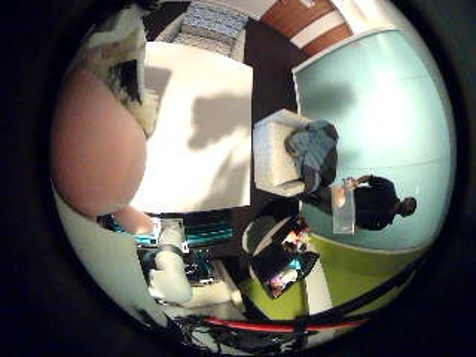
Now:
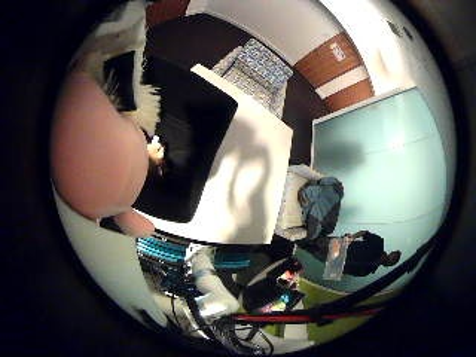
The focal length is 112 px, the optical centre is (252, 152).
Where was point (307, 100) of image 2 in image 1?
[281, 51]
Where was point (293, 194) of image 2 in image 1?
[279, 145]
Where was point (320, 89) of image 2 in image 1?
[295, 39]
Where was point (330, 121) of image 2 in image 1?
[310, 66]
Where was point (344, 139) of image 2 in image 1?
[328, 81]
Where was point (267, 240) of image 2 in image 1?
[244, 201]
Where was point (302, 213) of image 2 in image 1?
[295, 165]
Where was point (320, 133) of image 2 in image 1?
[301, 79]
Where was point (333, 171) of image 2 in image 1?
[323, 117]
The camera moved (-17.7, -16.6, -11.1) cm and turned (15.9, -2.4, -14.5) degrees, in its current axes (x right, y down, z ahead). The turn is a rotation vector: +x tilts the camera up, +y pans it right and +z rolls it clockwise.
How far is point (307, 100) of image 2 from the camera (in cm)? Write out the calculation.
Same point in image 1: (281, 51)
Lens distortion: too large to triangulate
Depth by eye ≈ 299.2 cm
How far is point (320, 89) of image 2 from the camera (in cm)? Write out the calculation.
Same point in image 1: (295, 39)
Lens distortion: too large to triangulate
Depth by eye ≈ 347.0 cm
